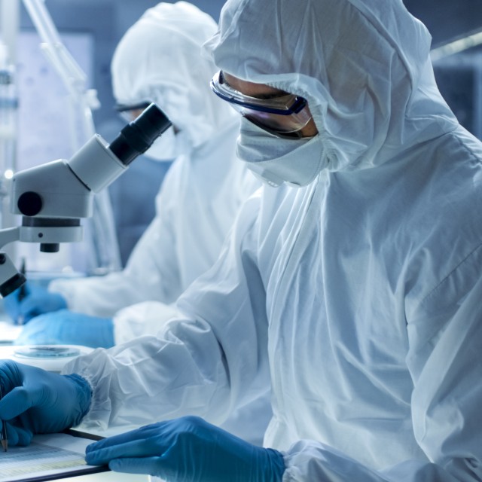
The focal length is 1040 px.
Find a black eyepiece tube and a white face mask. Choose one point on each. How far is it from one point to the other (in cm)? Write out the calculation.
Black eyepiece tube: at (139, 134), depth ≈ 135.9 cm
White face mask: at (279, 156), depth ≈ 134.2 cm
Offset in the image plane ≈ 18.5 cm
Depth offset = 135.9 - 134.2 = 1.7 cm
Total distance = sqrt(offset in the image plane^2 + depth offset^2) = sqrt(18.5^2 + 1.7^2) = 18.6 cm
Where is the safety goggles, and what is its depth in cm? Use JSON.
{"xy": [266, 108], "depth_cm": 130.6}
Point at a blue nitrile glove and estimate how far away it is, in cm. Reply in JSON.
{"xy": [68, 330], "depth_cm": 192.4}
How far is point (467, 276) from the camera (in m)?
1.220
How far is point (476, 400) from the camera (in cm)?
116.9
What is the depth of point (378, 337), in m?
1.322
